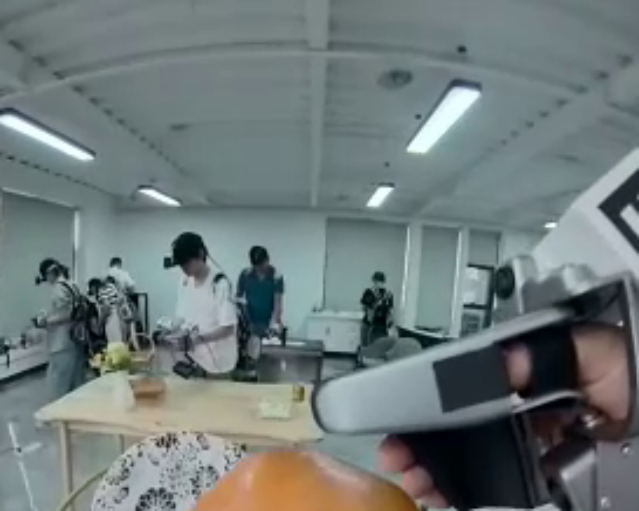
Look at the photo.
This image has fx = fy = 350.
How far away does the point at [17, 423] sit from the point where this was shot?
2.418 m
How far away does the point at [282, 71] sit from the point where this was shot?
2.581 m
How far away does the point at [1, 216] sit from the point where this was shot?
3.709 m
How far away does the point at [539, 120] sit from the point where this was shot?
2.883 m
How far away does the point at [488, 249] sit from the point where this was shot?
6.119 m
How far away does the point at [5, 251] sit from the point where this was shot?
3.781 m
